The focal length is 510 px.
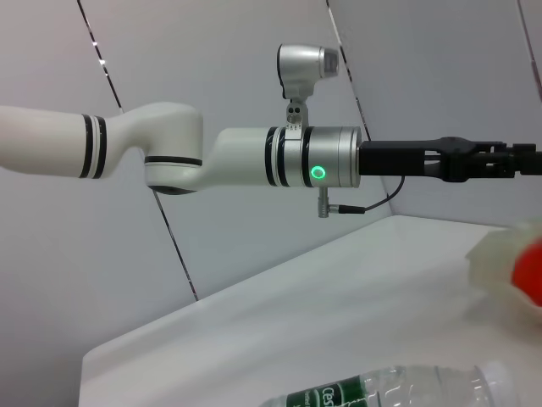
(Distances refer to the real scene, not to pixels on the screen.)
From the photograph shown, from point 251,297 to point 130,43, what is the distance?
44.7 cm

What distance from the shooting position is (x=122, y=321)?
864mm

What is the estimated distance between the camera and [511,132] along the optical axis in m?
0.65

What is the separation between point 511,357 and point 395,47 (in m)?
0.51

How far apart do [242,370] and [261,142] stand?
10.19 inches

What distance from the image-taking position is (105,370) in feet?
2.35

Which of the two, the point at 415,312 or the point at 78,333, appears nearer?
the point at 415,312

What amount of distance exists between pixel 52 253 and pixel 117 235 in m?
0.10

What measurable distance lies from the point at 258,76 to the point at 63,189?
1.221 ft

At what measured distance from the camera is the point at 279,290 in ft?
2.60

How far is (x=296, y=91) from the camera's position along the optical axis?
0.48 meters

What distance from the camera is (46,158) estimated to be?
480 millimetres

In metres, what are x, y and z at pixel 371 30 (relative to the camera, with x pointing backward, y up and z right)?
(-0.829, 0.280, 0.152)

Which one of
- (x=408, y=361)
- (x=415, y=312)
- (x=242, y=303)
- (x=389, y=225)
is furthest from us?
(x=389, y=225)

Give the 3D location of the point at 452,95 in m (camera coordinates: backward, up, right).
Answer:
(-0.715, 0.152, 0.244)

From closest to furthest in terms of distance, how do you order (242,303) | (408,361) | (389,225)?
1. (408,361)
2. (242,303)
3. (389,225)

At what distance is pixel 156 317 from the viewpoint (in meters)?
0.88

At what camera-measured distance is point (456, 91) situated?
2.313ft

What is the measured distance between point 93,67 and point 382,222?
0.57 metres

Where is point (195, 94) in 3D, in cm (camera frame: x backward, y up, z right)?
(-86.5, 18.6, -13.7)

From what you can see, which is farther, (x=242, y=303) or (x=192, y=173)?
(x=242, y=303)

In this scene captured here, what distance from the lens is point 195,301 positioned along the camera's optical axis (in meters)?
0.90
